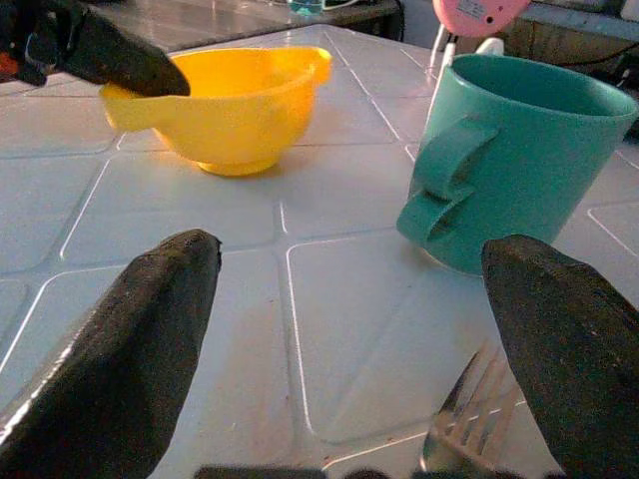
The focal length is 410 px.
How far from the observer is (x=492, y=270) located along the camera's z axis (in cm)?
9.7

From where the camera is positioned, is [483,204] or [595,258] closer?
[483,204]

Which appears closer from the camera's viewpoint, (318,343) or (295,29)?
(318,343)

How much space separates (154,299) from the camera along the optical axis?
6.6 centimetres

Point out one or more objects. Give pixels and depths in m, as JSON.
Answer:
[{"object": "metal fork", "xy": [470, 418], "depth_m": 0.142}, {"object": "mug", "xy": [509, 150], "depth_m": 0.150}]

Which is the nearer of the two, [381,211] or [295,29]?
[381,211]

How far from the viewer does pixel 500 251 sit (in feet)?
0.305

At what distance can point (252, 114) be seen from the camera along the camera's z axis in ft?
0.683

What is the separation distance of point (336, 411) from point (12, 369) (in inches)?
4.45

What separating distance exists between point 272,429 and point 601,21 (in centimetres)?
61.2

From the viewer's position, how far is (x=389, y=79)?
1.549ft

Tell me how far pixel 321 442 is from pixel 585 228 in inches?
8.81

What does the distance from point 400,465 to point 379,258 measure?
100 mm

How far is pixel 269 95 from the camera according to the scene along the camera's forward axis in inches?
8.09

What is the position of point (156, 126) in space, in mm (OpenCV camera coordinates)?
(-86, -55, 210)

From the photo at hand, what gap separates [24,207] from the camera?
20.7 centimetres

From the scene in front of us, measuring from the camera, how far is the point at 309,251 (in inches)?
8.06

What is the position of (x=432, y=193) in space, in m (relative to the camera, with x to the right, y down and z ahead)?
(0.043, -0.015, 0.155)
